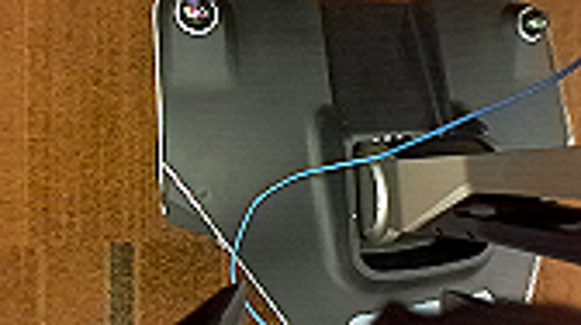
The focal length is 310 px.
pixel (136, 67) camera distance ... 65 cm
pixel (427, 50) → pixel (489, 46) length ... 10 cm
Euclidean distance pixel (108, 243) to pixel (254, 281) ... 41 cm
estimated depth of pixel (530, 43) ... 53 cm
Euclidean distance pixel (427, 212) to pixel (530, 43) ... 44 cm
